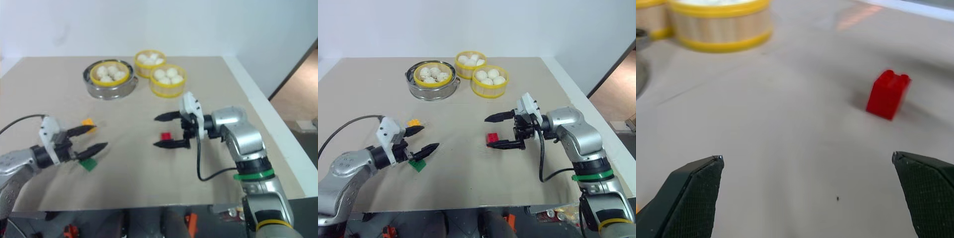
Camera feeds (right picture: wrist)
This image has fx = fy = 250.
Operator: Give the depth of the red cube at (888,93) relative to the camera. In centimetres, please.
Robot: around 25.4 centimeters
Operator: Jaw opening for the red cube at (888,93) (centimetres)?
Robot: around 3.3 centimeters
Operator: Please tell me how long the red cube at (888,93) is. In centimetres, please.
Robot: around 4.8 centimeters
